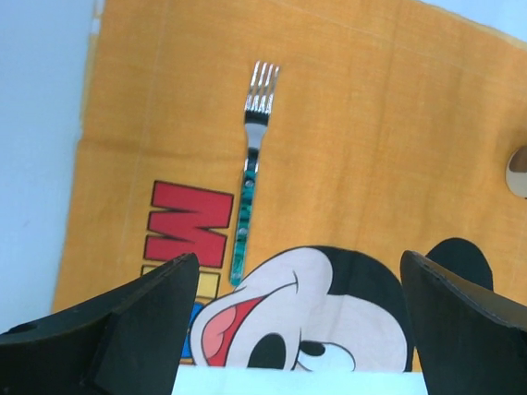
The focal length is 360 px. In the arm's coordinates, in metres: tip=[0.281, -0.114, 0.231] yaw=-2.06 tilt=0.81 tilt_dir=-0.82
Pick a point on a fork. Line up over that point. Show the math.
Fork: pixel (247, 190)
Spot straight below the gripper: (230, 209)
Gap right in the image ≈ 0.016 m
Gap up in the image ≈ 0.019 m
Image right, in the arm's axes = (cos(yaw), sin(yaw)) = (cos(-2.06), sin(-2.06)) = (-0.470, -0.883)
Image up, in the arm's axes = (-sin(yaw), cos(yaw)) = (0.883, -0.470)
Move = gap right · image right + gap up · image up = 0.016 · (-0.470, -0.883) + 0.019 · (0.883, -0.470) = (0.009, -0.023) m
Goal = tip + move = (0.281, -0.114) + (0.009, -0.023) = (0.290, -0.137) m
Distance to move = √(0.009² + (-0.023)²) = 0.025 m
Lined up before moving (within 0.02 m)? 0.025 ≥ 0.02, so no
